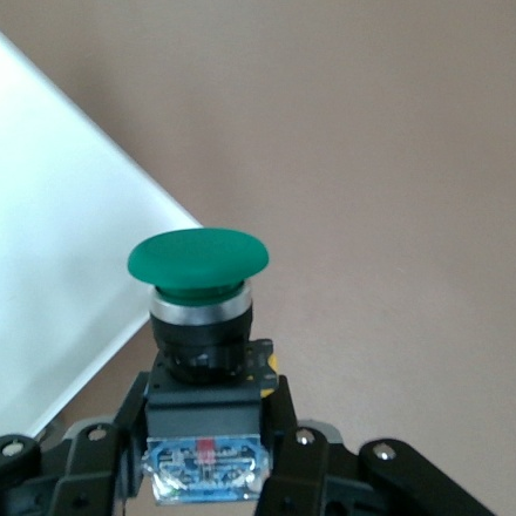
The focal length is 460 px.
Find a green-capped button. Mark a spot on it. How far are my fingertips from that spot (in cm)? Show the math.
Where the fingertips would meet: pixel (214, 401), depth ≈ 16.4 cm
Green-capped button: pixel (198, 266), depth ≈ 12.1 cm
Forward = object depth - fingertip depth = 12.1 - 16.4 = -4.3 cm
Right of the fingertips ≈ -0.1 cm
Down from the fingertips ≈ -5.2 cm
Straight-line distance = sqrt(forward^2 + right^2 + down^2) = sqrt((-4.3)^2 + (-0.1)^2 + (-5.2)^2) = 6.7 cm
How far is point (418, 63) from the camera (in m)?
0.444
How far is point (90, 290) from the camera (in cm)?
33.8
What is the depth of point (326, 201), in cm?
42.3
